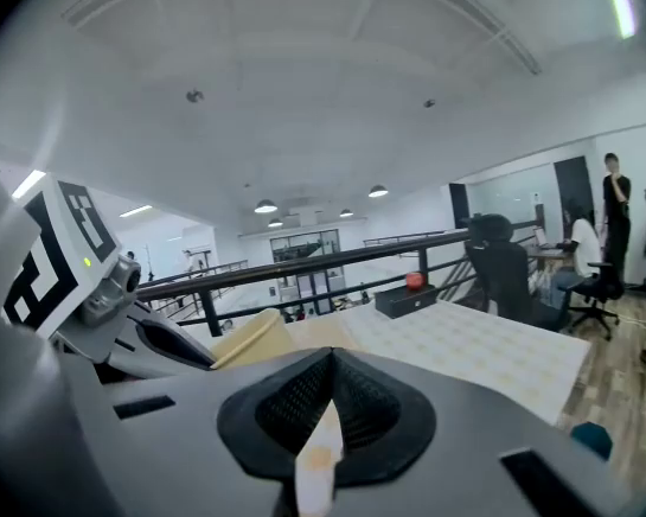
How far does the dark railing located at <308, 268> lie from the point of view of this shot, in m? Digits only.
1.004
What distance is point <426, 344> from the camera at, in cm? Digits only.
44.1
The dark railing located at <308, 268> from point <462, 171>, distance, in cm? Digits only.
422.0
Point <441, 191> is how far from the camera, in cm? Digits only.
421.5
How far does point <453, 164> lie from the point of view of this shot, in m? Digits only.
3.190
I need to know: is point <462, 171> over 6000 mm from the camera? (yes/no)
no
